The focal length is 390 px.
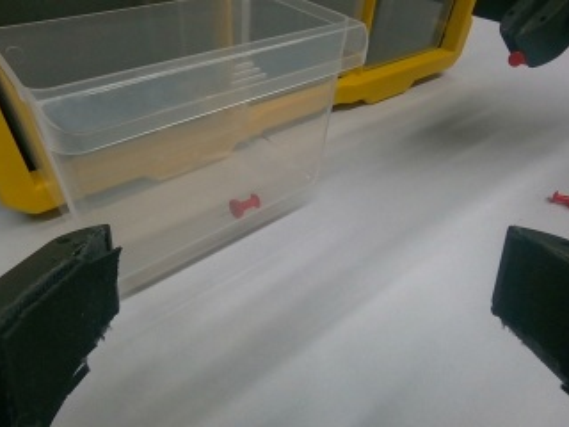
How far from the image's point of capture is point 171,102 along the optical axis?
10.8cm

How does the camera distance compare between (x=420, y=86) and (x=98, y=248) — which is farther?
(x=420, y=86)

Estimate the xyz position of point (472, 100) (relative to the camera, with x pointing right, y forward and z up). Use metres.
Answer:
(0.166, 0.348, 0.100)

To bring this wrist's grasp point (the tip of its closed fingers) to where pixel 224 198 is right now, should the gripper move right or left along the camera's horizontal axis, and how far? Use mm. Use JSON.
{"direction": "left", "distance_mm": 31}

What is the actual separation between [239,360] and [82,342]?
95 mm

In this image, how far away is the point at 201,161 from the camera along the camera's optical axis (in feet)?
0.474

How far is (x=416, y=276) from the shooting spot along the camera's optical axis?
19.5 centimetres

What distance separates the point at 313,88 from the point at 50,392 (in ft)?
0.453

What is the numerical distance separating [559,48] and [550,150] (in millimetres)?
127

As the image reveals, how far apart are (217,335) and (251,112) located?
9.3 cm

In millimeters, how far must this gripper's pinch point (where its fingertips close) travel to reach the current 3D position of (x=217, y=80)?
53

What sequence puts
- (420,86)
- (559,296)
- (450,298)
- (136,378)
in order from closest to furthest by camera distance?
(559,296) < (136,378) < (450,298) < (420,86)

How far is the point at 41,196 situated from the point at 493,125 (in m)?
0.323

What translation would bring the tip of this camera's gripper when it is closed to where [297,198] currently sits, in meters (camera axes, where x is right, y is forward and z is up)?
(0.002, 0.117, 0.016)

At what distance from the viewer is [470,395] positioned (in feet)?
0.501

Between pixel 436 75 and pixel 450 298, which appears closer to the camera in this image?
pixel 450 298

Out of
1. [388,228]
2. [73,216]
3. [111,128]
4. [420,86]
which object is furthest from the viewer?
[420,86]

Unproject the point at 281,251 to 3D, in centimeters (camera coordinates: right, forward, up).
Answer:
(-0.2, 20.0, -2.0)

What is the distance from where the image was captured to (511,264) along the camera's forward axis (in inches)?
3.06

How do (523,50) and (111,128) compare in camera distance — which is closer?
(111,128)

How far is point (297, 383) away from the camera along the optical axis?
151 mm

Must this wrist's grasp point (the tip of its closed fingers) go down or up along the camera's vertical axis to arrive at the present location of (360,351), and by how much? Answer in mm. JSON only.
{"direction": "down", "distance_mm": 50}

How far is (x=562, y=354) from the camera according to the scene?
67mm

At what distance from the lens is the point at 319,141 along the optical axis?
0.621 ft

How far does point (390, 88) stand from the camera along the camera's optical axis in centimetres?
32.9

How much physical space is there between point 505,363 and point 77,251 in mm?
171

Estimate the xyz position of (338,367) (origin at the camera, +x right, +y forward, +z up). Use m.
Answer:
(0.022, 0.157, -0.062)
